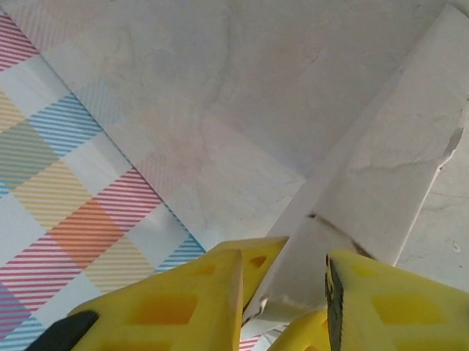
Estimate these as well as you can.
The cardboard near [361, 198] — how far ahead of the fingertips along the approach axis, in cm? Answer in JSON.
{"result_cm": 3.2}
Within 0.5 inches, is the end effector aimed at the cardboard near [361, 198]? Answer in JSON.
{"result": false}
